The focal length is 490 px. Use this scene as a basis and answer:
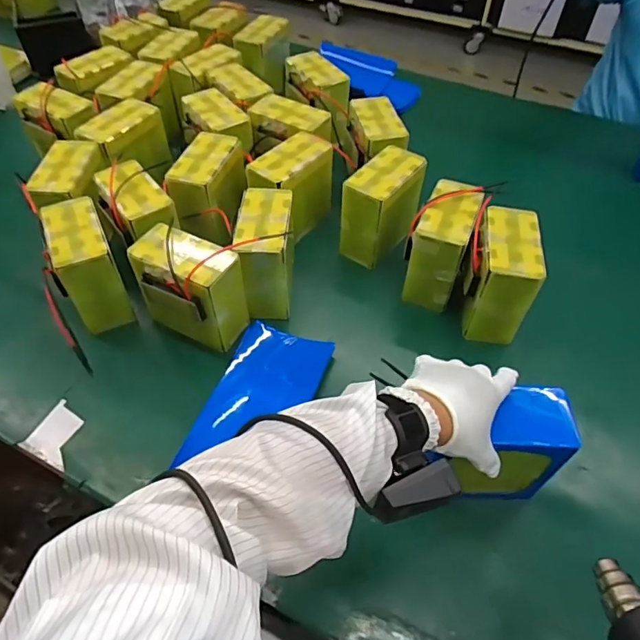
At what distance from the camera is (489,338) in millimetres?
725

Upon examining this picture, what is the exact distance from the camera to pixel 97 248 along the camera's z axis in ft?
2.182

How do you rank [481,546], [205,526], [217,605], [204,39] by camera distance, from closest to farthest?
[217,605] → [205,526] → [481,546] → [204,39]

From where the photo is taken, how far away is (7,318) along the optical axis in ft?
2.561

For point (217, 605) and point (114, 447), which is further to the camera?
point (114, 447)

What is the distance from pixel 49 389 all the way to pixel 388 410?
0.545 m

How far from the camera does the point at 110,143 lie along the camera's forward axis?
832 millimetres

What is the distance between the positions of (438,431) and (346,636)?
0.841ft

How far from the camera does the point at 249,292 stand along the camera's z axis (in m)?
0.717

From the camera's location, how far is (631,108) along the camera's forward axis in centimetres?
116.8

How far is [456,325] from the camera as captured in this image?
2.499 ft

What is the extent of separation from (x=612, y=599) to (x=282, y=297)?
51.7 cm

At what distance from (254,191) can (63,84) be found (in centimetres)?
55.2

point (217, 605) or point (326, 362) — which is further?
point (326, 362)

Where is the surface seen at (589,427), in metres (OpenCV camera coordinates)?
(0.376, 0.151, 0.687)

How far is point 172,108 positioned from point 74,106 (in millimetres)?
201

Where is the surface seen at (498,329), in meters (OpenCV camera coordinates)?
(0.258, 0.014, 0.711)

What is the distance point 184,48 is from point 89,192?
0.444 m

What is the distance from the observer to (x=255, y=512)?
29.9 centimetres

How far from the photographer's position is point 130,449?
63.9cm

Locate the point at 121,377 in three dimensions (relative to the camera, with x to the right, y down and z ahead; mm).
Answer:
(-284, 83, 699)

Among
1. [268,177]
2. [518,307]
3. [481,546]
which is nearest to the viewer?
[481,546]

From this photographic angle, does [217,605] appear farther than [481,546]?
No
